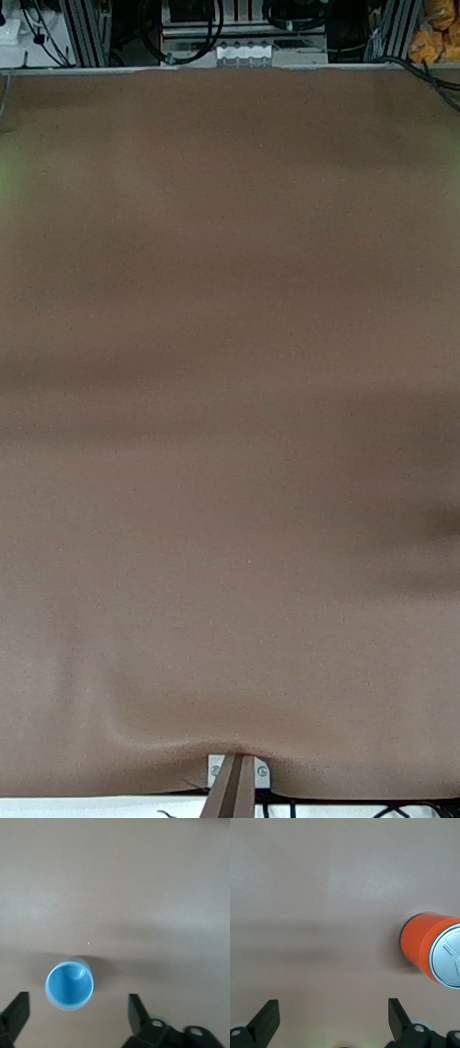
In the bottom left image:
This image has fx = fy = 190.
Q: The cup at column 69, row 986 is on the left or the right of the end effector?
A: It's left for the cup at column 69, row 986.
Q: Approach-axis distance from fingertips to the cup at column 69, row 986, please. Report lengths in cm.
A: Around 22.1 cm forward.
